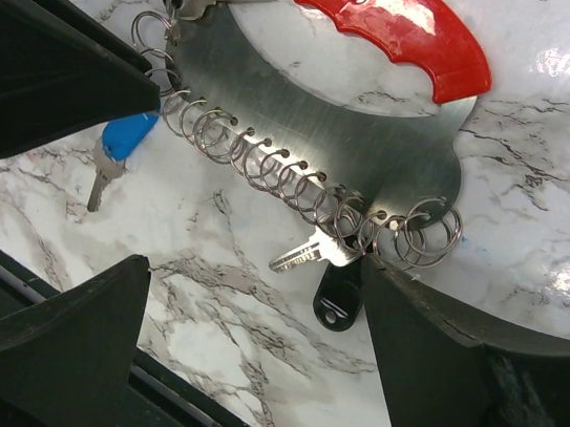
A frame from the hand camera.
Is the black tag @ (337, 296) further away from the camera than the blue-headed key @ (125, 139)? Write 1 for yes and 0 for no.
0

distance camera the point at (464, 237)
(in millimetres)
167 millimetres from the camera.

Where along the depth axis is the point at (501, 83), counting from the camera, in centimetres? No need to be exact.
15 centimetres or so.

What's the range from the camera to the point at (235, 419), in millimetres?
Somewhere near 249 millimetres.

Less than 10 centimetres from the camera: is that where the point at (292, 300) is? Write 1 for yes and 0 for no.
0

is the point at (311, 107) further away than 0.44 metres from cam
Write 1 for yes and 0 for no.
0

